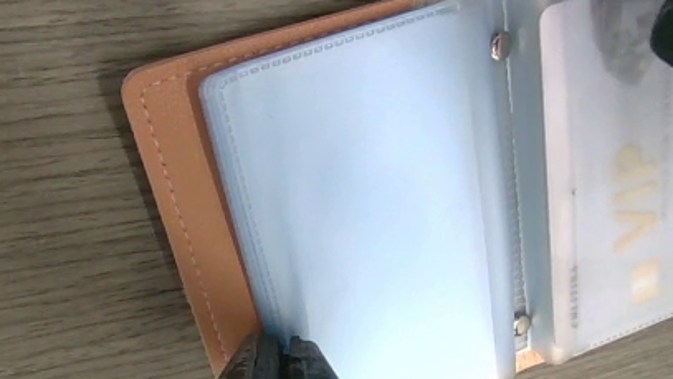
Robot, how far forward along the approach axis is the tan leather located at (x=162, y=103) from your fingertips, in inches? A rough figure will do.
1 in
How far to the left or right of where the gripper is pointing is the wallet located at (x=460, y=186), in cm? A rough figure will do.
4 cm right
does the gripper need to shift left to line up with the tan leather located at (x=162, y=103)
yep
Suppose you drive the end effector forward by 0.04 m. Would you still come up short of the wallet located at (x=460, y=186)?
nope
